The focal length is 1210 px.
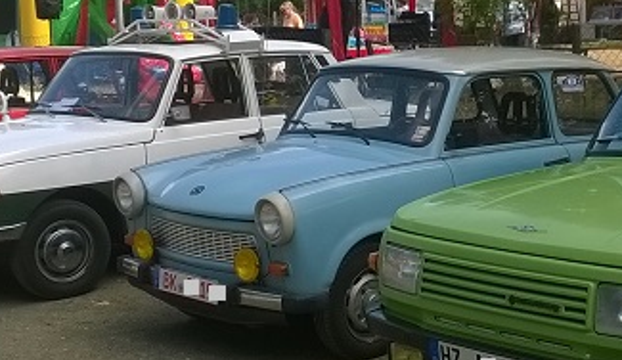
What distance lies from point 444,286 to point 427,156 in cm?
217

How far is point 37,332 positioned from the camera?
7668 mm

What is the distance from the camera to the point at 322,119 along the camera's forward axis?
7.66m

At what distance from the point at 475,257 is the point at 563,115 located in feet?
10.3

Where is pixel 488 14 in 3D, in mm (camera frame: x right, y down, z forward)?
(2375, -2213, 16041)

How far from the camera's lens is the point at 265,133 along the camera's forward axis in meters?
9.07

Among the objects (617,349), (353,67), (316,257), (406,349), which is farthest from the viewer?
(353,67)

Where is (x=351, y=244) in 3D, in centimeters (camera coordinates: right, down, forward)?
(21, 34, 641)

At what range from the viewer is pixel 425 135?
6.99 m

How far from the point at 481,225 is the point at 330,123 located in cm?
291

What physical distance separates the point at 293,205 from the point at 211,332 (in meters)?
1.58

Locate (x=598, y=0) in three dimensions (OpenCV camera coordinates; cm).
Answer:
(565, -353, 2348)

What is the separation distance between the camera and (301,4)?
3407cm

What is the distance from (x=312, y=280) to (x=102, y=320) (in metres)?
2.09

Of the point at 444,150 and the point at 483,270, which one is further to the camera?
the point at 444,150

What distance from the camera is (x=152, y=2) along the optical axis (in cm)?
2445

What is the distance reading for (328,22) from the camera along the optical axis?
17975mm

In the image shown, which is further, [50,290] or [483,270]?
[50,290]

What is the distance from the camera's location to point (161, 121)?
28.9 ft

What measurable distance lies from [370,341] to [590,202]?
81.7 inches

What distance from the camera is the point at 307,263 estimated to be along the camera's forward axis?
20.6 ft

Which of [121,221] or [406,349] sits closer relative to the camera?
[406,349]

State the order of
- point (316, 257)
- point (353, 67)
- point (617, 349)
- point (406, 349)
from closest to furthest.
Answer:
point (617, 349) → point (406, 349) → point (316, 257) → point (353, 67)
